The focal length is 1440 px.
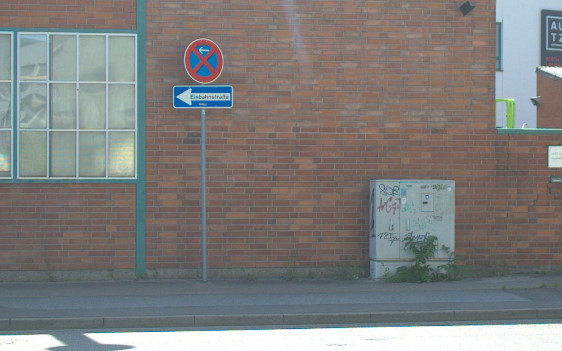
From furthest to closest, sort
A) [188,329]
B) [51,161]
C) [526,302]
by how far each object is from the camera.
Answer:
[51,161], [526,302], [188,329]

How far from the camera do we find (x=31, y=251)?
1930cm

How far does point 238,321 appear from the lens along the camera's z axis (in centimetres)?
1597

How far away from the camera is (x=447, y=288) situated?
19.0m

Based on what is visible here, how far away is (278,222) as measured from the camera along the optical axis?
19.8 metres

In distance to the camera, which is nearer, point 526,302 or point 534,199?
point 526,302

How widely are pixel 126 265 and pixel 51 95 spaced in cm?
248

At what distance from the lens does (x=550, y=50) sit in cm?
6682

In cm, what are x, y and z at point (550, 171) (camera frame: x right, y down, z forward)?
(382, -6, 2045)

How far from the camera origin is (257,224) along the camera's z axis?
64.8 feet

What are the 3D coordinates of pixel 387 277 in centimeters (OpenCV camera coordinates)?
(146, 138, 1965)

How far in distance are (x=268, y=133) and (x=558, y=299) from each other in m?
4.57

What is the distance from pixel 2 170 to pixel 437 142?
599cm

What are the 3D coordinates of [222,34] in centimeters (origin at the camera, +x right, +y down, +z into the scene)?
(-80, -190, 1956)

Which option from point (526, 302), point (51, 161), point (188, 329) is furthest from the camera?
point (51, 161)

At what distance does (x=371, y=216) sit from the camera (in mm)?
20053

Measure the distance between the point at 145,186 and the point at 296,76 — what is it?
2.56m

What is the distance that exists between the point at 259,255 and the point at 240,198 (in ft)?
2.69

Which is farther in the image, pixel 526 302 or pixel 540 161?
pixel 540 161

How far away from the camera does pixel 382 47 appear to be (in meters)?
20.0

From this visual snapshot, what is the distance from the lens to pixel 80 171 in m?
19.4

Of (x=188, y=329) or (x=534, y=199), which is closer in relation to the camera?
(x=188, y=329)

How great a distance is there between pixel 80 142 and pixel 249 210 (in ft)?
8.07
